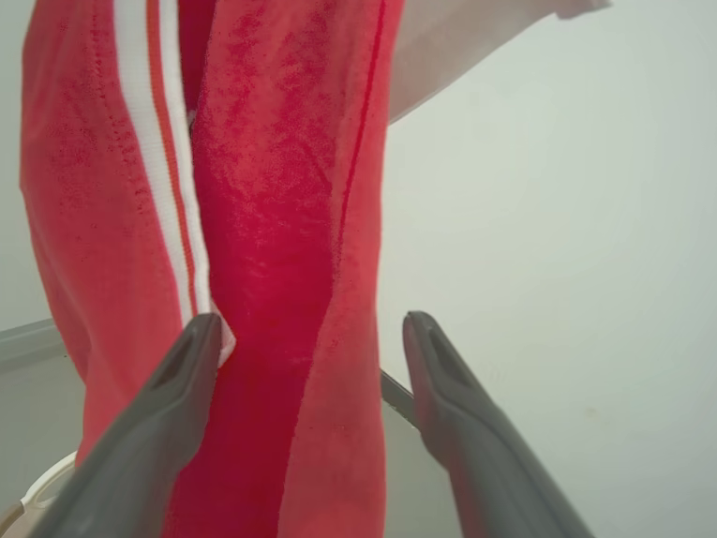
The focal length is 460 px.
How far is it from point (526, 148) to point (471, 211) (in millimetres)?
99

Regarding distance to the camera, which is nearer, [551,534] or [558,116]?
[551,534]

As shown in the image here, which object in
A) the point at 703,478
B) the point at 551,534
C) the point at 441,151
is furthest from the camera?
the point at 441,151

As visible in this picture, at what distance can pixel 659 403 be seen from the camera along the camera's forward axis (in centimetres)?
48.2

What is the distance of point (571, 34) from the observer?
485 millimetres

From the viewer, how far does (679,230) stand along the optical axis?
44.8 centimetres

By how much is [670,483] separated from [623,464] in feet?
0.160

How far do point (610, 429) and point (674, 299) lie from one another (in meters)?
0.171

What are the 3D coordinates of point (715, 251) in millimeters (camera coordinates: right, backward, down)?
(334, -431, -16)

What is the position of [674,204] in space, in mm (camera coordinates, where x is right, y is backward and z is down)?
(303, -449, -61)

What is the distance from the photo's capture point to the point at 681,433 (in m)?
0.471

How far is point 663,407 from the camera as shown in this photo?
48.1 centimetres

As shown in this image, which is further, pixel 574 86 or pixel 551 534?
pixel 574 86

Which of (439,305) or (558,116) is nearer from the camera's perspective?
(558,116)

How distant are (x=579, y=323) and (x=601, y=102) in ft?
0.774

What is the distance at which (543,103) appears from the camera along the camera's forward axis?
1.695ft

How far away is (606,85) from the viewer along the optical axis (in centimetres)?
47.2

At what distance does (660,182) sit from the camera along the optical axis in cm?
45.4

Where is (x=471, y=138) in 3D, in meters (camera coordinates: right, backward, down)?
(0.139, -0.580, -0.159)

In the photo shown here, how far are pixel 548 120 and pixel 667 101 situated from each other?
0.363 ft

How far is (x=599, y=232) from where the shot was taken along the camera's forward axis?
499mm

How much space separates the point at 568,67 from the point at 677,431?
0.400 meters

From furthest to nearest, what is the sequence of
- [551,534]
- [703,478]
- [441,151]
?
[441,151] > [703,478] > [551,534]
